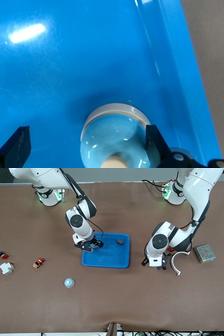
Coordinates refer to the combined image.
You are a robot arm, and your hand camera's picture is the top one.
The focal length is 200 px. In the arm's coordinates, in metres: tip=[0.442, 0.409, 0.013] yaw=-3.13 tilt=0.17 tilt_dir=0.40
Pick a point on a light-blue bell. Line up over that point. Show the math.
Light-blue bell: at (114, 143)
Spot straight below the gripper: (87, 129)
Error right in the picture ~ 0.024 m
Error up in the picture ~ 0.002 m
Picture right, in the arm's axes = (cos(yaw), sin(yaw)) = (cos(-3.13), sin(-3.13)) = (-1.000, -0.012)
Picture up, in the arm's axes = (-sin(yaw), cos(yaw)) = (0.012, -1.000)
Move = error right * picture right + error up * picture up = 0.024 * (-1.000, -0.012) + 0.002 * (0.012, -1.000) = (-0.024, -0.002) m
Target = tip + move = (0.442, 0.409) + (-0.024, -0.002) = (0.418, 0.407) m
Length of the move = sqrt((-0.024)**2 + (-0.002)**2) = 0.024 m
Lined up to begin with (within 0.02 m)? 0.024 >= 0.02, so no
